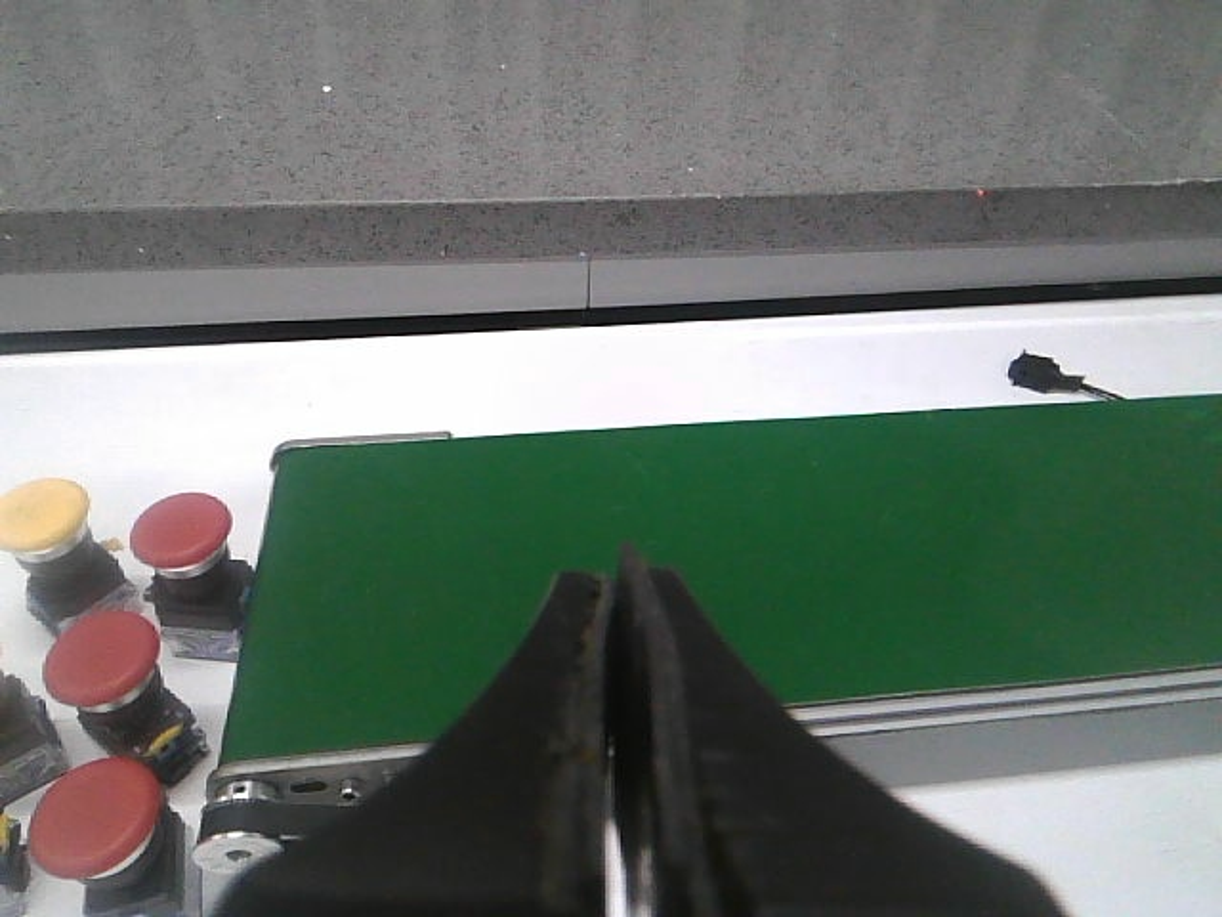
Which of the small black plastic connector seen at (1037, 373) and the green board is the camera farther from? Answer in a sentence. The small black plastic connector is the more distant one.
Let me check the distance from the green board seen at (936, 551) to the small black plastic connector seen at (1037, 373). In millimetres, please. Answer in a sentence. They're about 233 millimetres apart.
